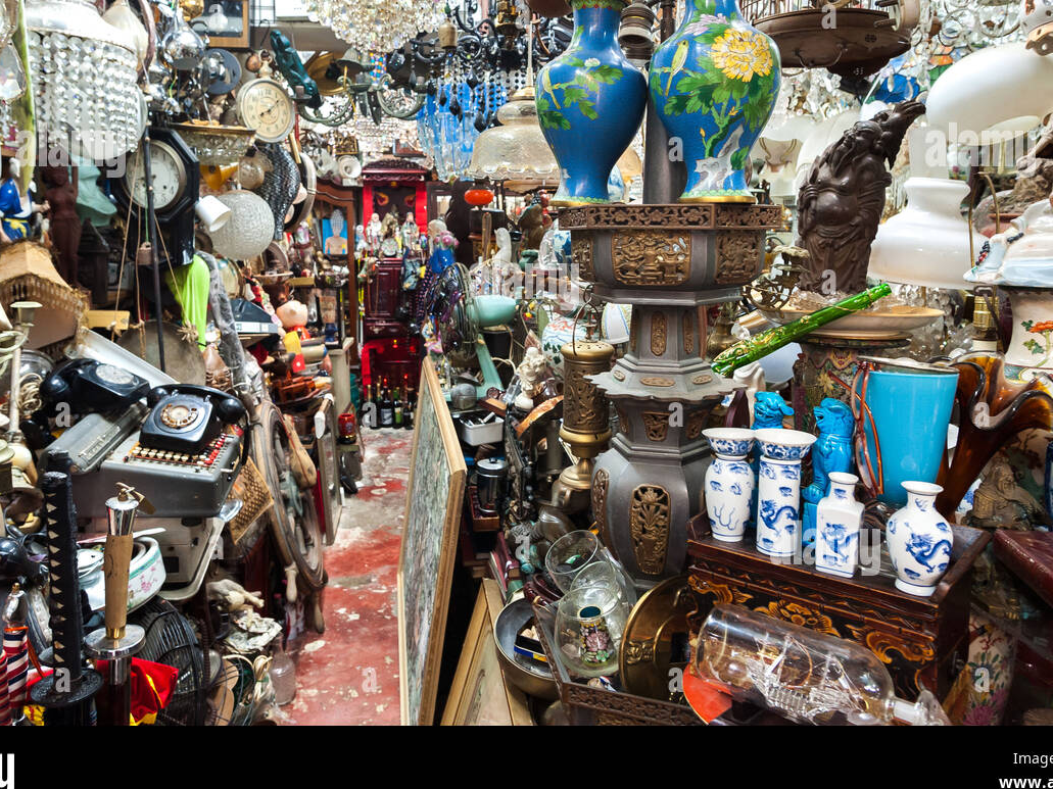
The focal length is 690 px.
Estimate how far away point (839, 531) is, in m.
1.03
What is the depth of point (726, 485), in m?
1.16
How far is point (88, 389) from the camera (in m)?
2.30
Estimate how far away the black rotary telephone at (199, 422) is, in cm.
243.9
